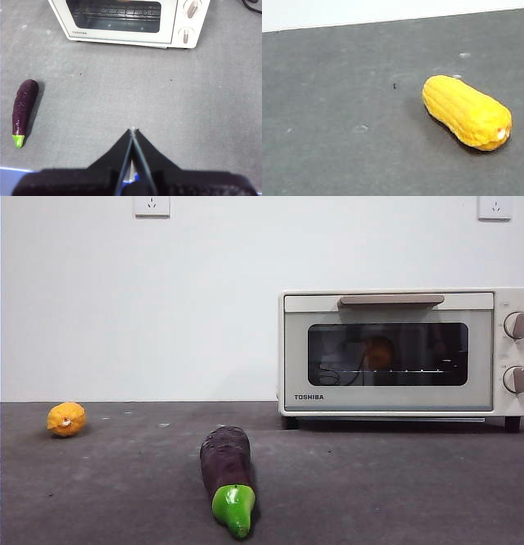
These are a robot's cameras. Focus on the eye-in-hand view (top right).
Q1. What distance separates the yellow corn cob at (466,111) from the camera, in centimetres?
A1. About 36.4 centimetres from the camera.

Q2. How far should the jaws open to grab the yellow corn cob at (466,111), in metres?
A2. It's about 0.046 metres across.

